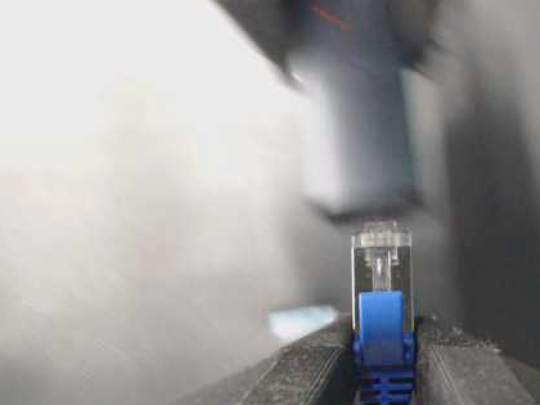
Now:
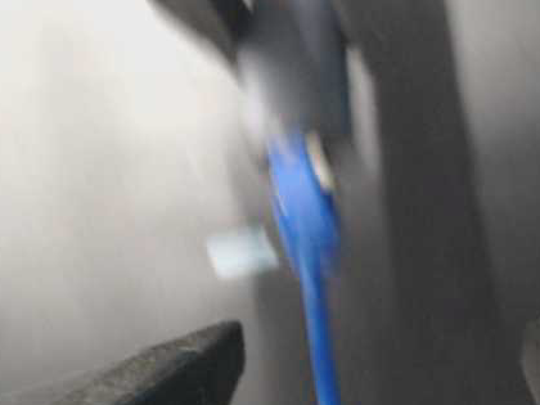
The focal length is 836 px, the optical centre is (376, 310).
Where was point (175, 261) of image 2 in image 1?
[225, 317]
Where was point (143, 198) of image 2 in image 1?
[194, 248]
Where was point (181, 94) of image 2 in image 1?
[241, 143]
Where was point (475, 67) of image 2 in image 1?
out of view
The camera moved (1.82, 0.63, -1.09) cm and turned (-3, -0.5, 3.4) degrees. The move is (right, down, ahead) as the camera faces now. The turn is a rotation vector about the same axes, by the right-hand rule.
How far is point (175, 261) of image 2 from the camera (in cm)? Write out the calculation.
Same point in image 1: (225, 317)
Lens distortion: small
With the camera's turn undone = (225, 317) rotated by (3, 0.5, -3.4) degrees = (232, 282)
Parallax in x = 232 − 175 = 57 px
Pixels from centre = 232 − 376 = -144 px
Depth = (focal length × move right − pixels from centre × move ahead) / parallax = (836 × 1.82 − (-144) × (-1.09)) / 57 = (1521.52 − 156.96) / 57 = 1364.56 / 57 = 23.9 cm
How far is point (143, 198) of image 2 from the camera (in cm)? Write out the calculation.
Same point in image 1: (194, 248)
Lens distortion: small
With the camera's turn undone = (194, 248) rotated by (3, 0.5, -3.4) degrees = (196, 215)
Parallax in x = 196 − 143 = 53 px
Pixels from centre = 196 − 376 = -180 px
Depth = (focal length × move right − pixels from centre × move ahead) / parallax = (836 × 1.82 − (-180) × (-1.09)) / 53 = (1521.52 − 196.2) / 53 = 1325.32 / 53 = 25.0 cm
